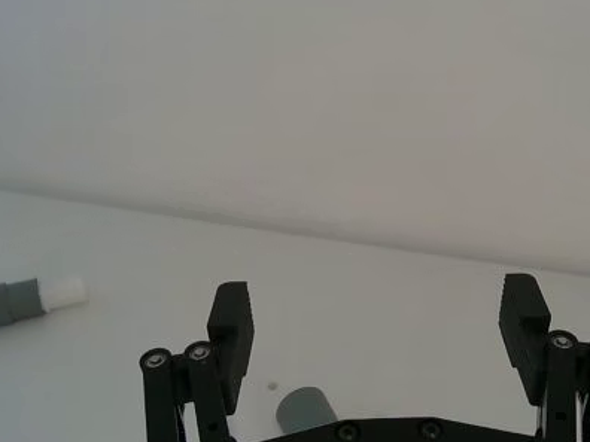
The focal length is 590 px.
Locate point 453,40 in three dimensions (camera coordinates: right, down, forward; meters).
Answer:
(0.107, -0.121, 0.387)

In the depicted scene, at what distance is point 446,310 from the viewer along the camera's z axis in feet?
1.35

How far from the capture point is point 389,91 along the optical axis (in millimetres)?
420

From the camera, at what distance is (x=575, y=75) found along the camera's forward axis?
0.37m

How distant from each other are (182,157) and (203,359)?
37.4cm

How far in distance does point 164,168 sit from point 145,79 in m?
0.08

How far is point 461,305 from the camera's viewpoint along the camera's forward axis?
1.362ft

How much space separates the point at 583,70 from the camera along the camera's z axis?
0.36 meters

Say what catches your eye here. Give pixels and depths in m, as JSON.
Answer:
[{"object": "cuff", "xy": [304, 407], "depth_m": 0.329}]

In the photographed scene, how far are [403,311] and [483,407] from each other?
0.10 metres

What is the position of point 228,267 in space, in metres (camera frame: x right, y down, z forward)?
(-0.051, 0.036, 0.463)

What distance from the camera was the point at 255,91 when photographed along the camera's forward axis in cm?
45.6

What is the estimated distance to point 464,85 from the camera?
39.8 cm

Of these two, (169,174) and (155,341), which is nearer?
(155,341)

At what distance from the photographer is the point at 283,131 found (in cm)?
46.5

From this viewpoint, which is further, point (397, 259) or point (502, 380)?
point (397, 259)

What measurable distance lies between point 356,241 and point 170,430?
0.36 meters

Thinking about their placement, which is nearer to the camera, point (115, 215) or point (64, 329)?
point (64, 329)
